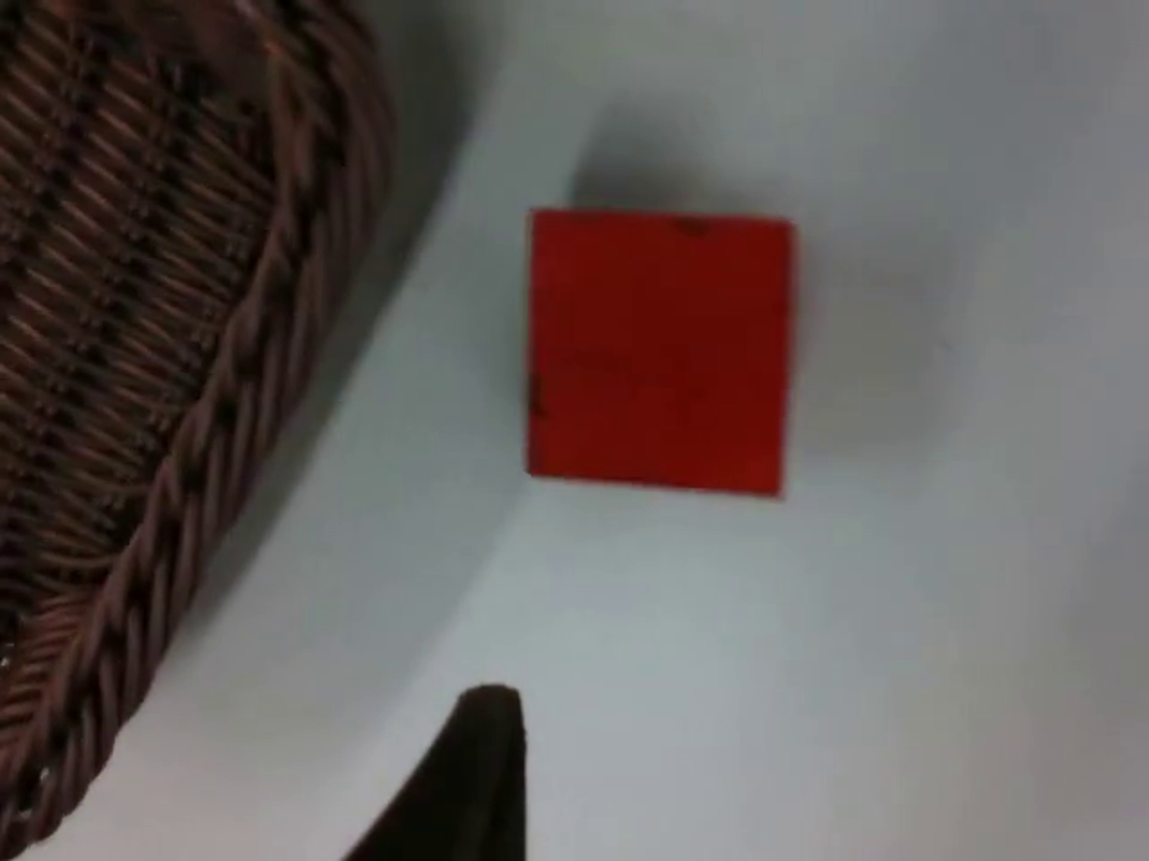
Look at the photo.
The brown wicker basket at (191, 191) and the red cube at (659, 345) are 0.115 m apart.
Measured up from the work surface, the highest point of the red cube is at 0.049 m.
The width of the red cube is 0.046 m.
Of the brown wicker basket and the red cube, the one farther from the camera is the brown wicker basket.
